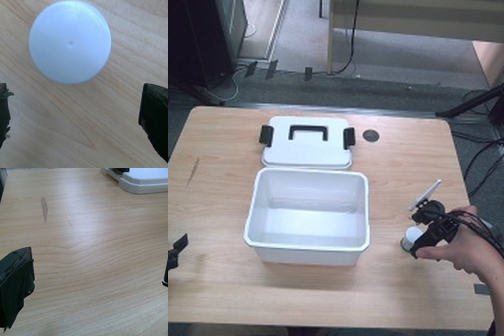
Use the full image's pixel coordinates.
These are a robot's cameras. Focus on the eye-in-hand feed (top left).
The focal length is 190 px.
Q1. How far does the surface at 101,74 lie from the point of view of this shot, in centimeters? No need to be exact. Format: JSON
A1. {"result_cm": 16}

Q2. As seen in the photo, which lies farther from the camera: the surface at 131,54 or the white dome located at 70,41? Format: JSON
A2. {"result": "surface at 131,54"}

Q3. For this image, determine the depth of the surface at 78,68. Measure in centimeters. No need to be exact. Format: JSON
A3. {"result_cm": 10}

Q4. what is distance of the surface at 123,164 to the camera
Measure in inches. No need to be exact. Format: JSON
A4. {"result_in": 7}

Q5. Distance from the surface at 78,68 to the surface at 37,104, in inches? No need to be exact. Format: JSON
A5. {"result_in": 3}

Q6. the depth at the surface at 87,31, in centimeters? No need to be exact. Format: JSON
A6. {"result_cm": 9}

